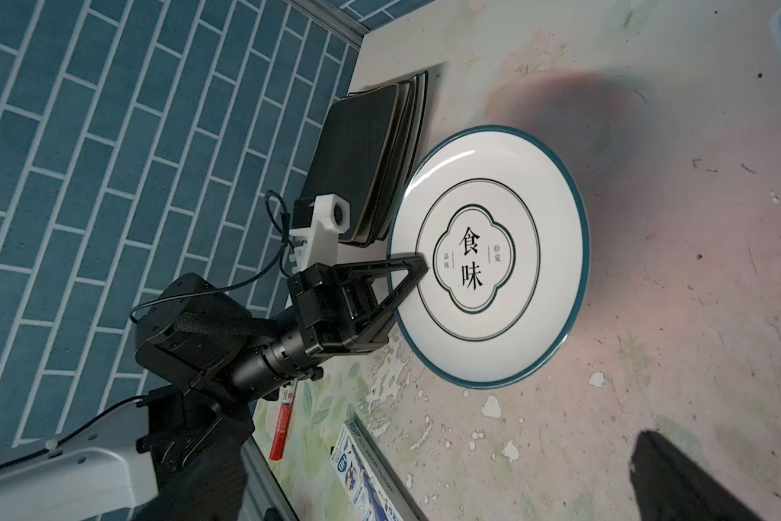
How far does the camera sit from the round plate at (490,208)? Report lengths in mm. Tell me briefly.
Answer: Roughly 304 millimeters from the viewpoint.
In order to align with the round plate, should the arm translate left or right? Tell me briefly.
Answer: I'd say right.
